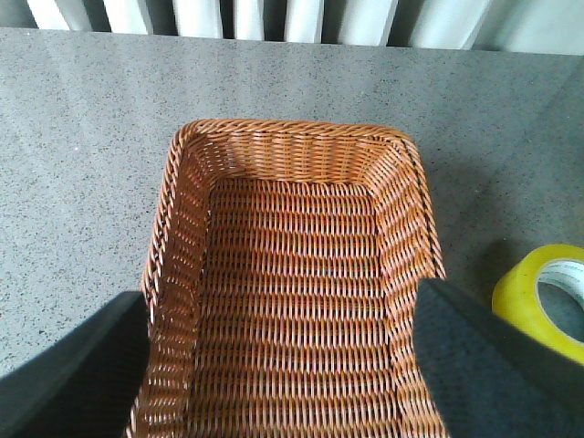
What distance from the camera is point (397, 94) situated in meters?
0.60

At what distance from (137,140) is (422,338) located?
0.47m

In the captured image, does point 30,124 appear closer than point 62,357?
No

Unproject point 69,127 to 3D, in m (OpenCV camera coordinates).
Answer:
(-0.255, -0.082, 0.516)

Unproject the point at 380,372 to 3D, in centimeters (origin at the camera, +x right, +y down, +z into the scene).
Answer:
(7.4, 14.6, 37.9)

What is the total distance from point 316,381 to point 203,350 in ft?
0.32

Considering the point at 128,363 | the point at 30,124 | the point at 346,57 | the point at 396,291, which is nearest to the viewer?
the point at 128,363

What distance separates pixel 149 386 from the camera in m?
0.32

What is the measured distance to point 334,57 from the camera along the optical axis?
0.62 metres

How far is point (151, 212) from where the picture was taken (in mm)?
462

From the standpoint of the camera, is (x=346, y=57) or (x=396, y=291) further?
(x=346, y=57)

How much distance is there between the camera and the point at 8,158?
0.49 m

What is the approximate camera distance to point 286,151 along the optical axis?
0.46 metres

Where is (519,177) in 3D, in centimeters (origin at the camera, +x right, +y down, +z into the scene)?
(26.6, -2.5, 52.8)

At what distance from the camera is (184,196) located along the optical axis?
0.42 metres

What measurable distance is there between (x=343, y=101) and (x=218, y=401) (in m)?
0.38

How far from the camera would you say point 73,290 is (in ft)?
1.35

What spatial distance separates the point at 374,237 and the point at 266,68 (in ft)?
0.92

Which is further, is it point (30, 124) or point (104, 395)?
point (30, 124)

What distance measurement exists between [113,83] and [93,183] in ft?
0.50

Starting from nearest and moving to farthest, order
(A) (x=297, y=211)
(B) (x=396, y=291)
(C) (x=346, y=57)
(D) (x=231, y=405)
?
(D) (x=231, y=405), (B) (x=396, y=291), (A) (x=297, y=211), (C) (x=346, y=57)

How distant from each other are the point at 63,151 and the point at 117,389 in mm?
471

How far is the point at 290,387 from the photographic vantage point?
1.202ft
